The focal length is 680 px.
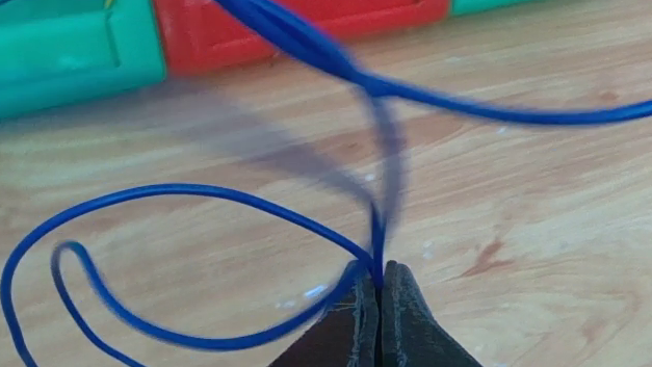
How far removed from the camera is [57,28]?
235mm

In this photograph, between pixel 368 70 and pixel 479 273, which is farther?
pixel 368 70

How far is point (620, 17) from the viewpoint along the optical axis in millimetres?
342

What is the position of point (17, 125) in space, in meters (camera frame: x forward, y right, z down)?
(0.267, -0.117, -0.022)

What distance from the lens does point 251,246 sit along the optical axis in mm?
264

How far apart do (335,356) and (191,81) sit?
213 mm

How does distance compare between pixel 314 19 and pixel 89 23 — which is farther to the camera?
pixel 314 19

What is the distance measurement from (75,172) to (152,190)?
1.14 inches

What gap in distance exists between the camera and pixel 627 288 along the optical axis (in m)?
0.284

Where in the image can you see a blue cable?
(177,188)

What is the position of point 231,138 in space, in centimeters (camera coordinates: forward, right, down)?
(28.0, -3.8, -1.8)

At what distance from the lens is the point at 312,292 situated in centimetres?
26.2

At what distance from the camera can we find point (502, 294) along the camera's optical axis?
0.274 m

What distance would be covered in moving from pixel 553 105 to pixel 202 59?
0.540 feet

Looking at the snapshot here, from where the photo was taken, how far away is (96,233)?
25.7 cm

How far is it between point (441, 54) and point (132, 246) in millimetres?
161

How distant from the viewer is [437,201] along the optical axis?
0.934 ft

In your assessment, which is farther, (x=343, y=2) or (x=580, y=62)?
(x=580, y=62)
